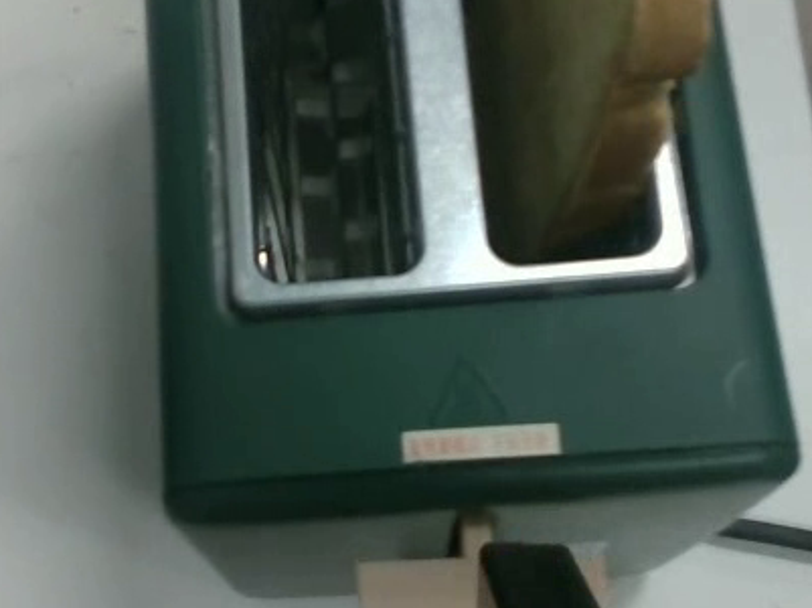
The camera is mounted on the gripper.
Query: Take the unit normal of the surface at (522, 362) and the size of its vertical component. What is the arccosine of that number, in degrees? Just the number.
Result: 2
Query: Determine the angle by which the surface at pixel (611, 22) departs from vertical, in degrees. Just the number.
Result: 7
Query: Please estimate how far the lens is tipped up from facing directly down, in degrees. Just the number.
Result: 20
